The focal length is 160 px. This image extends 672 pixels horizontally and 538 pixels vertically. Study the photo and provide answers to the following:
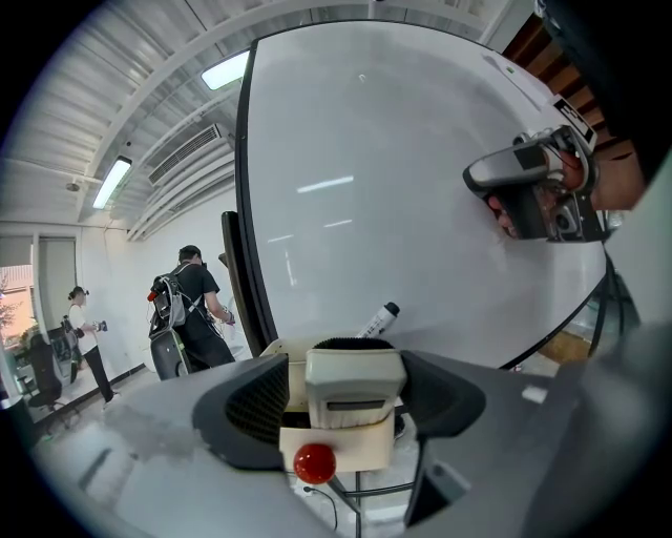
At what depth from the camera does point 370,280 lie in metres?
0.19

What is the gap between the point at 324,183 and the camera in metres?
0.18

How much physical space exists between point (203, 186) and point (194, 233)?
64.6 cm

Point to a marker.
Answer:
(377, 319)

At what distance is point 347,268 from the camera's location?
0.619 feet

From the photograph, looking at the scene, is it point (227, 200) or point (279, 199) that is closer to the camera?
point (279, 199)

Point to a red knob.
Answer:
[314, 462]

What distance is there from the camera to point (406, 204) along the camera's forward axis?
0.19 metres

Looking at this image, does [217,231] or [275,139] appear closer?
[275,139]

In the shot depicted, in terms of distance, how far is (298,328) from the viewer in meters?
0.19

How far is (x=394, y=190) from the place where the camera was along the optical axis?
0.607ft

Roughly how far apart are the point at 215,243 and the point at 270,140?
2130mm

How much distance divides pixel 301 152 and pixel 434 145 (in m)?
0.19

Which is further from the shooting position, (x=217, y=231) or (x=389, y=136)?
(x=217, y=231)

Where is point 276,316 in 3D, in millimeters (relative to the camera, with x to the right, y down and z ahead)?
(-79, 56, 182)

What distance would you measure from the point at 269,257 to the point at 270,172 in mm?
111

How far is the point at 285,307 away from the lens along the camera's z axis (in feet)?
0.60

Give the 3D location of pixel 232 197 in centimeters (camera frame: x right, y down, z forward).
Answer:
(-136.7, -93.6, 166.2)

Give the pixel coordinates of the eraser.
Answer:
(355, 384)

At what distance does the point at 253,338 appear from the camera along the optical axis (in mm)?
170
